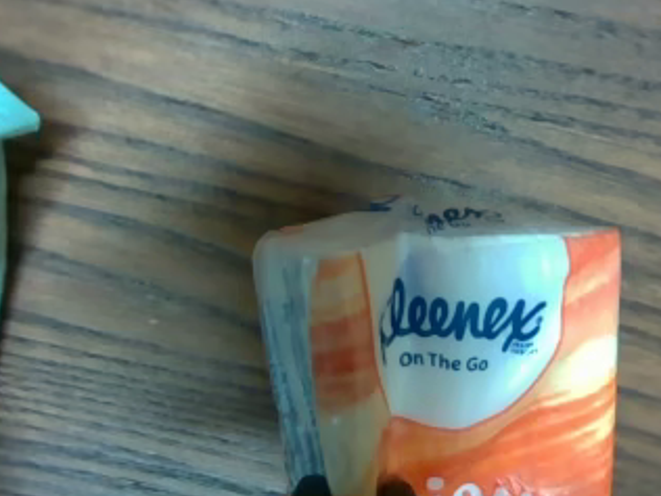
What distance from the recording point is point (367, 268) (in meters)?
0.083

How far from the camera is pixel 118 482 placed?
121 mm

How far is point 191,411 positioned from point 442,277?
58mm

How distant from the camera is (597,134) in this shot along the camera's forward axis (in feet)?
0.378

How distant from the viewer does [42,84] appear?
114 millimetres

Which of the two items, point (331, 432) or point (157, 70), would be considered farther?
point (157, 70)

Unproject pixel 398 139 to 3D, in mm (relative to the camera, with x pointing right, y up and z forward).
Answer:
(12, 18, 115)

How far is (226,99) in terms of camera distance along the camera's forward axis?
0.114 metres

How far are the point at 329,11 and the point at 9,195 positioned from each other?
6.1 centimetres

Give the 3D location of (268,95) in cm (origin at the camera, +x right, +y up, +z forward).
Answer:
(-1.0, 2.5, 11.4)

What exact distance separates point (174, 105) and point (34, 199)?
0.093 feet

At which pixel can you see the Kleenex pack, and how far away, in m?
(486, 394), 0.087 m

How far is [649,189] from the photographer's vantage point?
4.57 inches

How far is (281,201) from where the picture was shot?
4.57 inches

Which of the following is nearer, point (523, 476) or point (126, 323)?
point (523, 476)

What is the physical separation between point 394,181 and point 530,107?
26 millimetres

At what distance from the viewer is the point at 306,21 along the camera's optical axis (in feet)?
0.372
